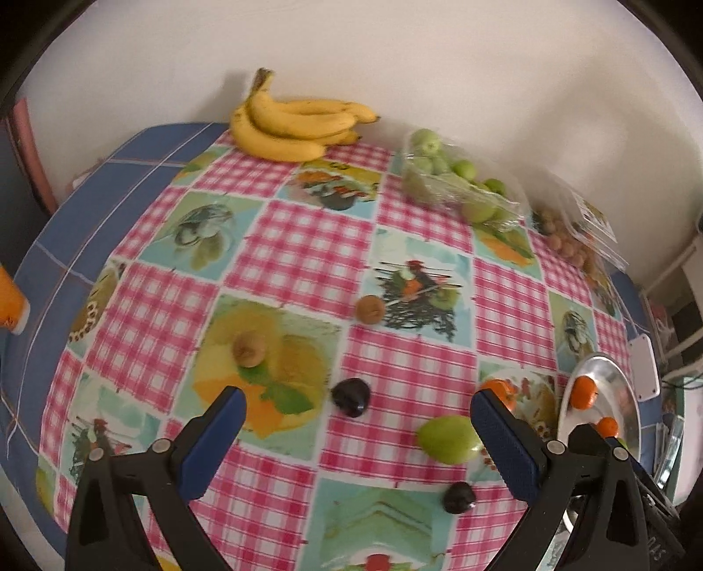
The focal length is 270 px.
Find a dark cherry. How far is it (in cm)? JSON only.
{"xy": [352, 393], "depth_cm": 18.1}
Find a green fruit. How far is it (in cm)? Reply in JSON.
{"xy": [450, 439], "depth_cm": 16.5}
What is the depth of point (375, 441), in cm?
18.6
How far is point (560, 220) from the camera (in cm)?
36.4
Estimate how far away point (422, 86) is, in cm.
29.3
